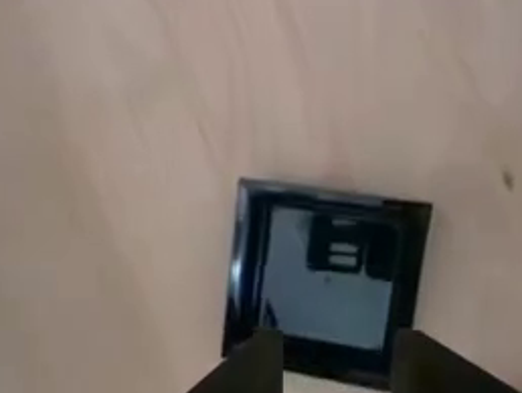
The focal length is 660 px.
Question: How far is the square plate from where the picture was taken?
Answer: 219 millimetres

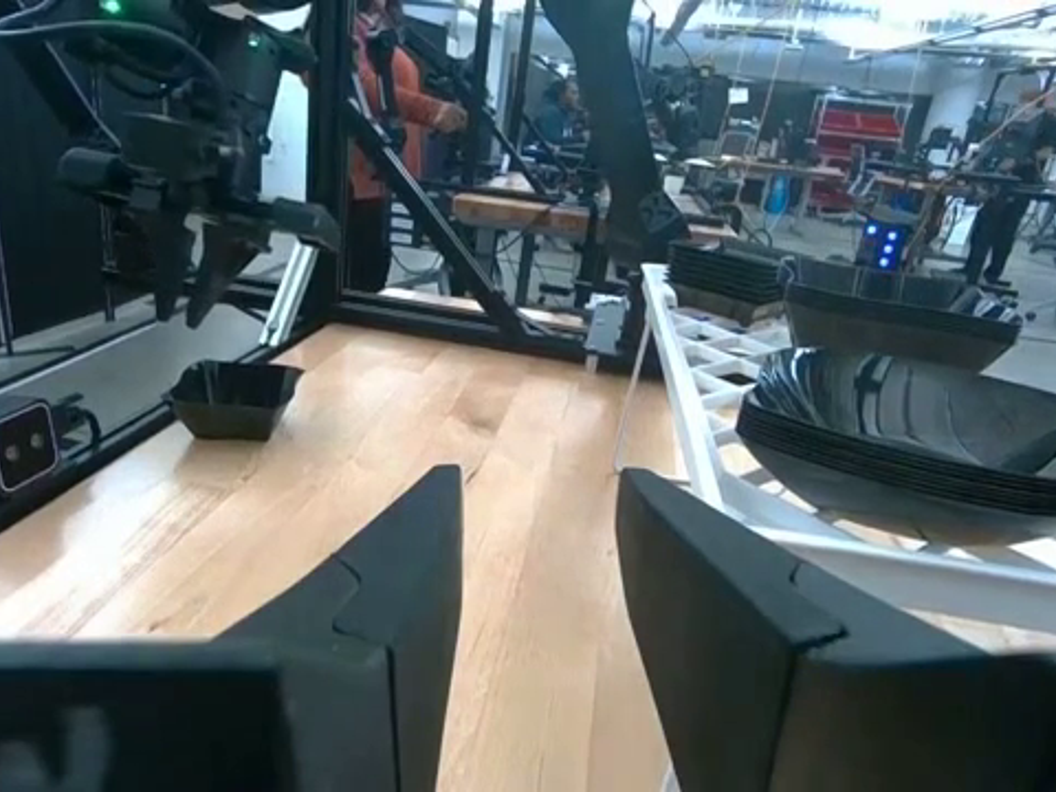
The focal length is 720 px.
Question: How far is the plate from where the picture was taken?
Answer: 547 millimetres

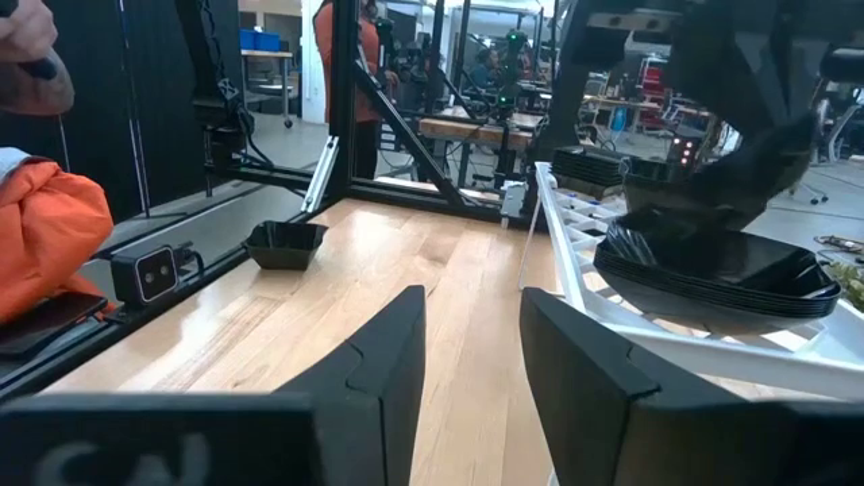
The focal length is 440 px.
Question: How far is the plate from where the picture was taken?
Answer: 548 millimetres

